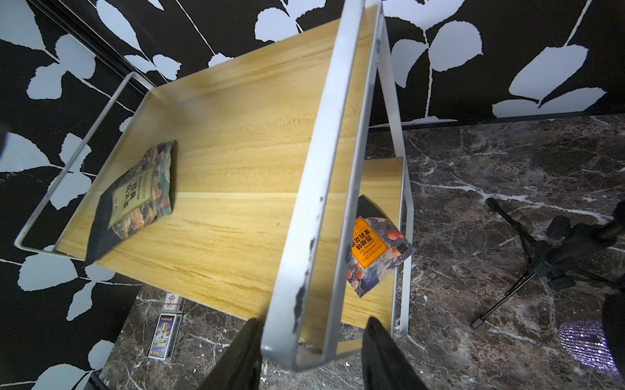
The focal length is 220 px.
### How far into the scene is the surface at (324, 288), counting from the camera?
8.7 centimetres

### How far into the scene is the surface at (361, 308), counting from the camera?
23.6 centimetres

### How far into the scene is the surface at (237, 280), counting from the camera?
10.8 centimetres

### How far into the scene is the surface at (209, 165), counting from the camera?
15.6 centimetres

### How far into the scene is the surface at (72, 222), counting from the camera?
21.7 centimetres

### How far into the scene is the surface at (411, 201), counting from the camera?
39.2 centimetres

